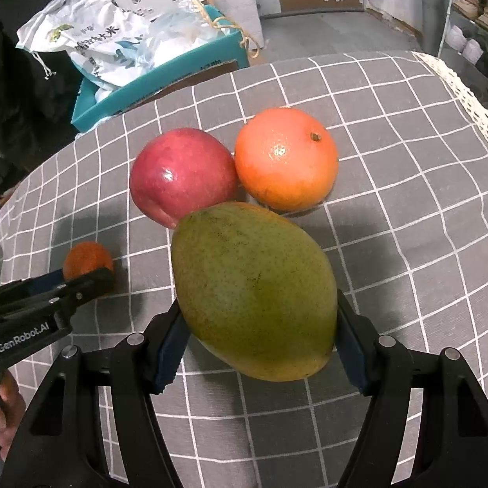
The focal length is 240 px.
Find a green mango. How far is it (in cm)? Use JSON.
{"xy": [254, 288], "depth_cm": 7.9}
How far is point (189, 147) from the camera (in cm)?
12.3
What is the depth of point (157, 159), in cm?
12.2
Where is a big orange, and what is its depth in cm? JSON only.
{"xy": [286, 158], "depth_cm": 12.5}
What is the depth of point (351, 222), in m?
0.157
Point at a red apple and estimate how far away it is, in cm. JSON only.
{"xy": [183, 174], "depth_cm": 12.1}
